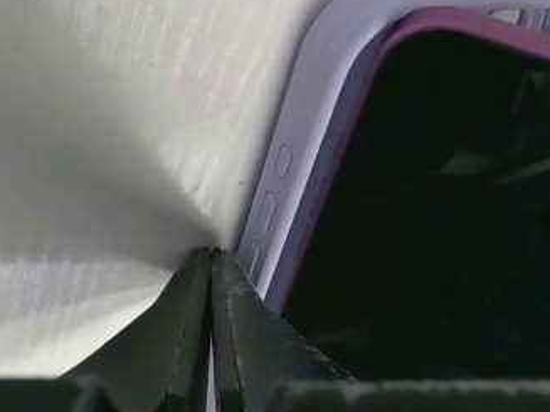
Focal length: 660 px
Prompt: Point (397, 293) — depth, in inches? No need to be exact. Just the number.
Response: 6

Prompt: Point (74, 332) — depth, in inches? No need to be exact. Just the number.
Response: 5

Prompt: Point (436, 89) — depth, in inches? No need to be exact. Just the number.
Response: 5

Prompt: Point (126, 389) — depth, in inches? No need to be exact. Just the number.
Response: 3

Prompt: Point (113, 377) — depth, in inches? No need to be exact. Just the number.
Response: 3

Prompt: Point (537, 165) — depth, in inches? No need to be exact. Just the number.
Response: 5

